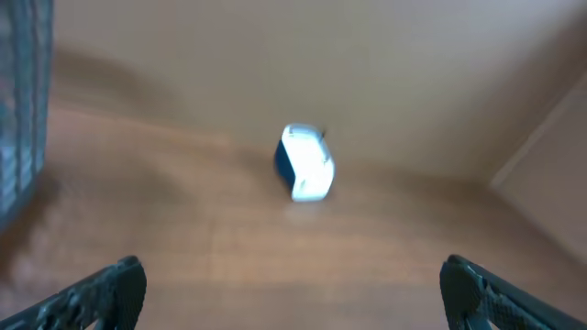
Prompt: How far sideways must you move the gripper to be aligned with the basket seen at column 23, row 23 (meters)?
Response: Left 0.222 meters

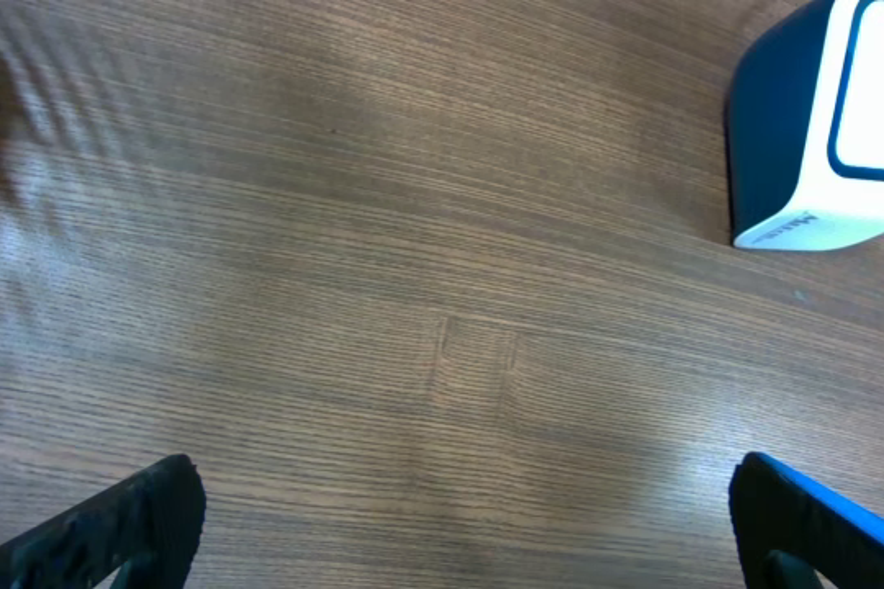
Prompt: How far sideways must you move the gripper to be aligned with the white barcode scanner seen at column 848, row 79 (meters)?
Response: Right 0.177 meters

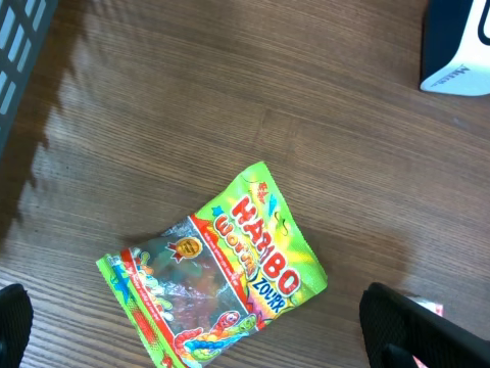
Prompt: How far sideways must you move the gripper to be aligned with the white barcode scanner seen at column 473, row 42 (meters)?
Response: Right 0.251 meters

